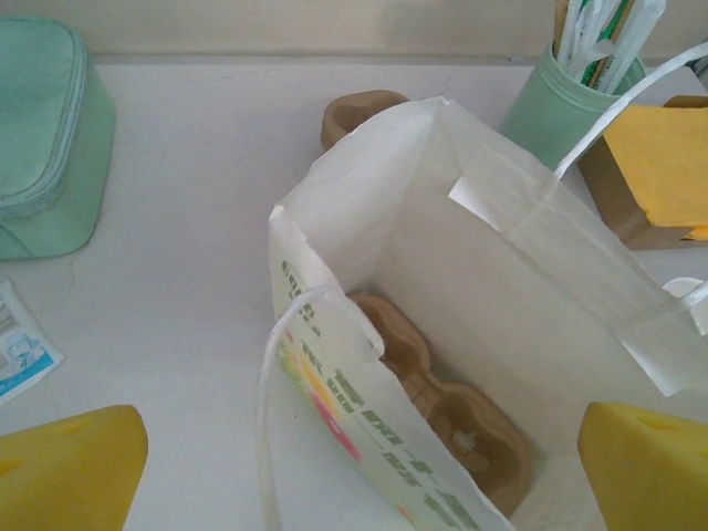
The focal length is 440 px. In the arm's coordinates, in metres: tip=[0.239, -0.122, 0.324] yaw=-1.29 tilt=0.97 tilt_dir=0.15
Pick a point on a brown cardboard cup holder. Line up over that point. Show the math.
Brown cardboard cup holder: at (443, 393)
Where the gripper would land: (296, 485)
Offset right in the picture ~ 0.116 m
Offset up in the picture ~ 0.067 m
Picture right, in the arm's axes = (cos(yaw), sin(yaw)) = (cos(-1.29), sin(-1.29)) = (0.277, -0.961)
Picture up, in the arm's axes = (-sin(yaw), cos(yaw)) = (0.961, 0.277)
Move = offset right * picture right + offset up * picture up = 0.116 * (0.277, -0.961) + 0.067 * (0.961, 0.277) = (0.097, -0.093) m
New position = tip + move = (0.239, -0.122) + (0.097, -0.093) = (0.336, -0.215) m
Distance to move = sqrt(0.097**2 + (-0.093)**2) = 0.134 m
Lined up already (within 0.02 m)? 0.134 >= 0.02, so no
